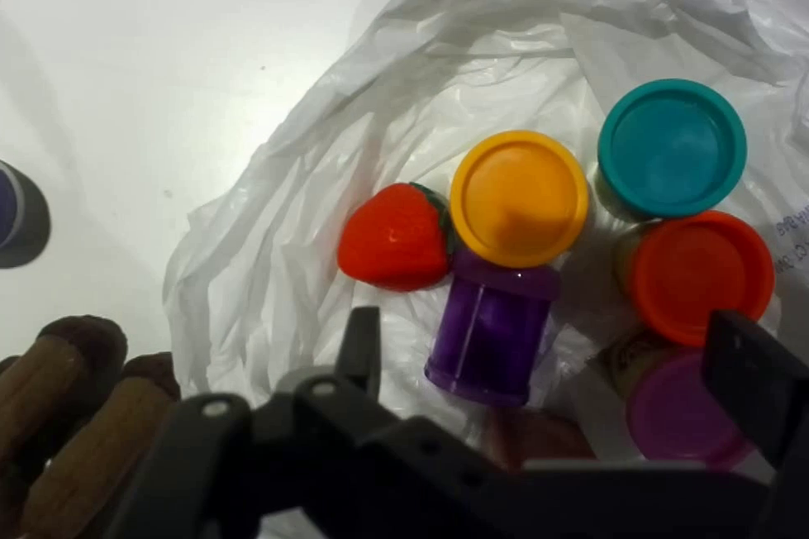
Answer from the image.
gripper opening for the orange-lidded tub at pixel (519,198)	5.1cm
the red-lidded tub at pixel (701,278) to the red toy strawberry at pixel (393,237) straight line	11.9cm
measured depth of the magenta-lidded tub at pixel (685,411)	23.3cm
